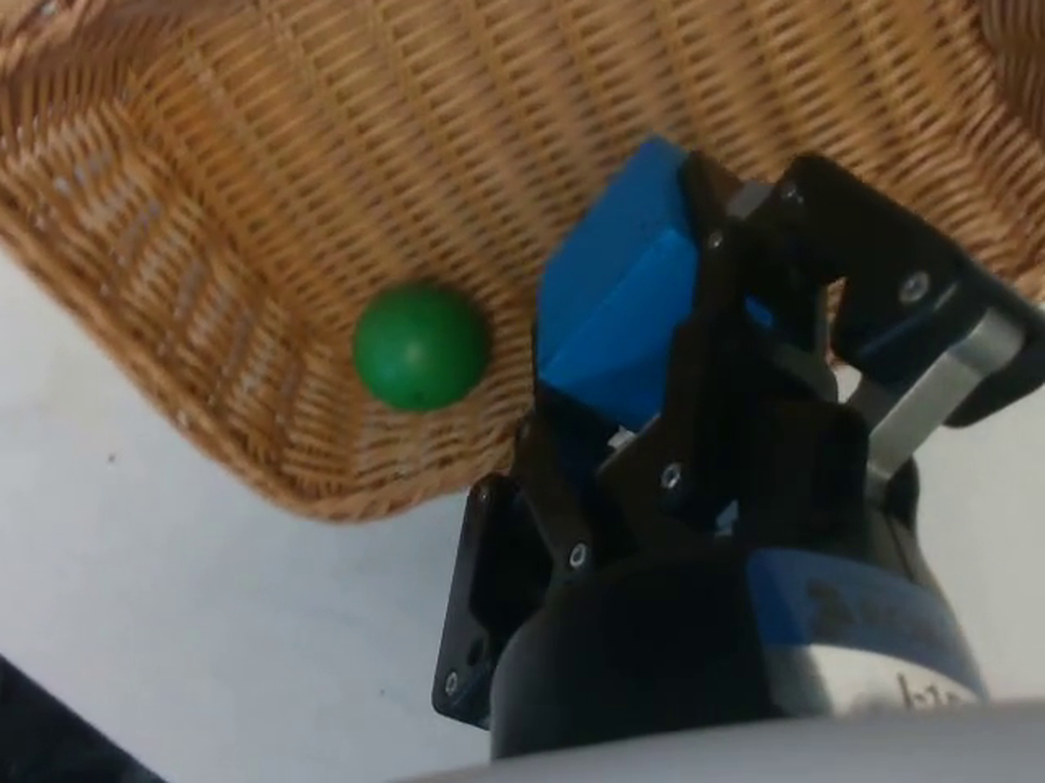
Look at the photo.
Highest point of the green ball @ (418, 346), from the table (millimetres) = 56
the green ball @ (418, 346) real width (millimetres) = 44
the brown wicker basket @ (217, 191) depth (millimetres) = 330
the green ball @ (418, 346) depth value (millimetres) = 315
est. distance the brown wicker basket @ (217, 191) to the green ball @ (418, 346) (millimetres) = 87
